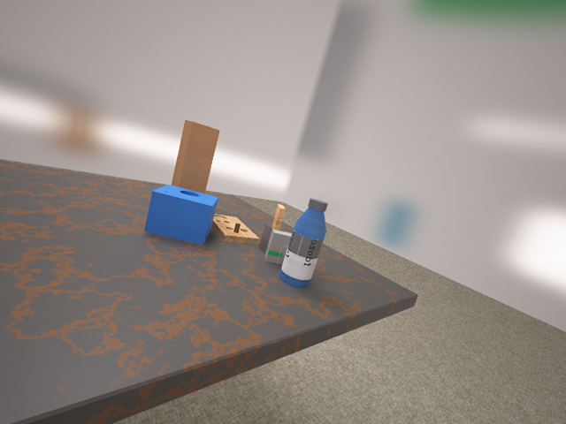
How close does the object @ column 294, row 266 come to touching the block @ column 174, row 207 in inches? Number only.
6.0

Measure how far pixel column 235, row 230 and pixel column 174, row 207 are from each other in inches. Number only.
5.7

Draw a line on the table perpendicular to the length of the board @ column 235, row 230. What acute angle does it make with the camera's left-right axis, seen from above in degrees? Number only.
33

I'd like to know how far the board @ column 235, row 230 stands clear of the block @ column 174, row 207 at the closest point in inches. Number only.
0.5

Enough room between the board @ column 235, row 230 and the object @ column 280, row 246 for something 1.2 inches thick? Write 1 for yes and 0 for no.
1

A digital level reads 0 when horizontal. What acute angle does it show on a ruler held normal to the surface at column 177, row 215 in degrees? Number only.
0

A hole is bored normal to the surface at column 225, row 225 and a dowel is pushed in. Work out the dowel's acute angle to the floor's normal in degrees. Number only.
1

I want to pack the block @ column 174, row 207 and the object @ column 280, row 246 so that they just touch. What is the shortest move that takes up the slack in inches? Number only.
4.6

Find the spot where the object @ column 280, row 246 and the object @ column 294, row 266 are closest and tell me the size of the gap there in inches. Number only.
1.2

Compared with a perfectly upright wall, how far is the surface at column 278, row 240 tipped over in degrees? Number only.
0

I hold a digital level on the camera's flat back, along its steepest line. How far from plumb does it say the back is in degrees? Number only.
10

